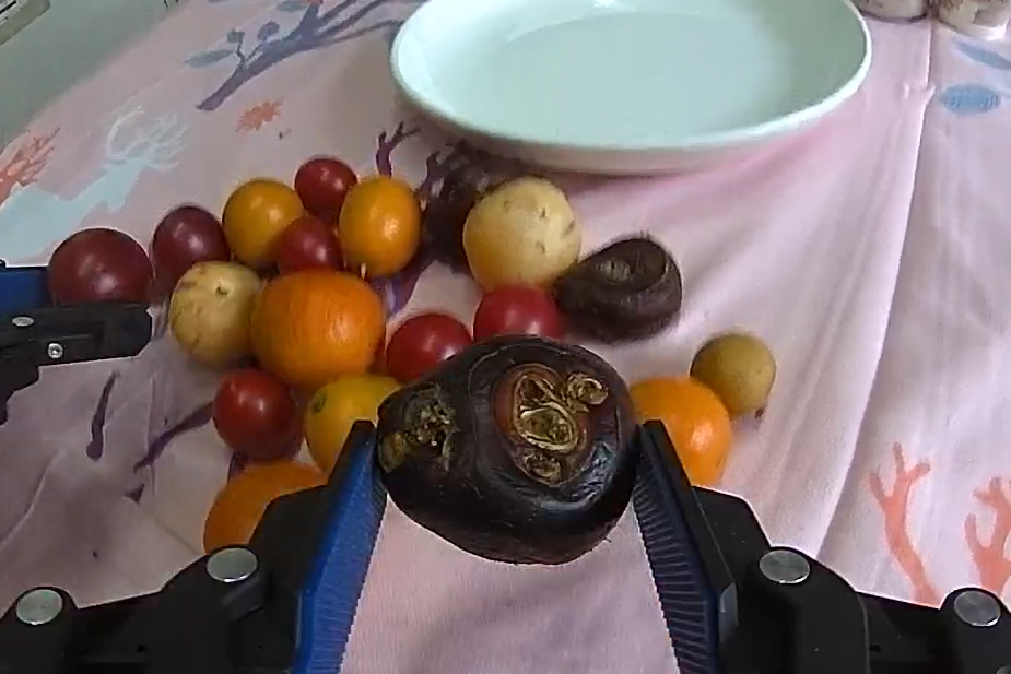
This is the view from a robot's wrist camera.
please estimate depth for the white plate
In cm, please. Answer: Close to 36.6 cm.
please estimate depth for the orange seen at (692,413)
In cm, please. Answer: Close to 17.5 cm.
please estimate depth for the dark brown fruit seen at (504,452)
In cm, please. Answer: Close to 10.7 cm.
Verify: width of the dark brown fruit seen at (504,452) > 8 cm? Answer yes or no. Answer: no
